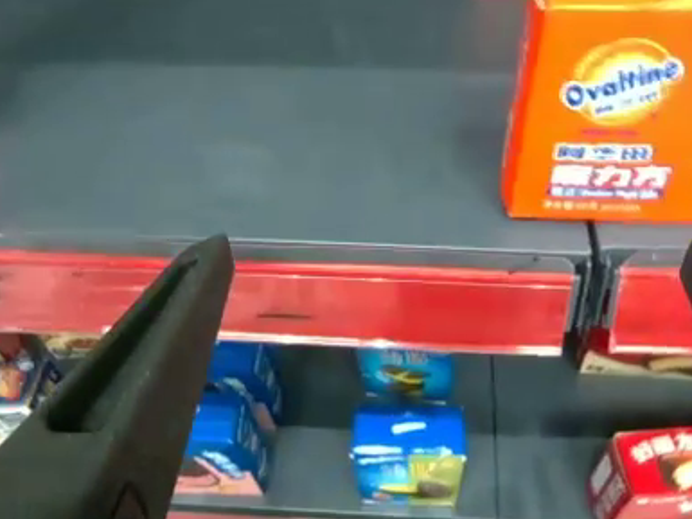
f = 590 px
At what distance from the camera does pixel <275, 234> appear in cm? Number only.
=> 24.5
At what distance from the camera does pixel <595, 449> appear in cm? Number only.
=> 52.7
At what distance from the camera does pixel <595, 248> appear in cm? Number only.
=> 22.4
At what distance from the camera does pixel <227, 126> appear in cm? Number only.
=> 29.6
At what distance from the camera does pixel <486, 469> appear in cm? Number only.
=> 53.2
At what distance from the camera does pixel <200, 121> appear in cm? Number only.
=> 29.9
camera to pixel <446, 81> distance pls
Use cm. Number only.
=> 30.4
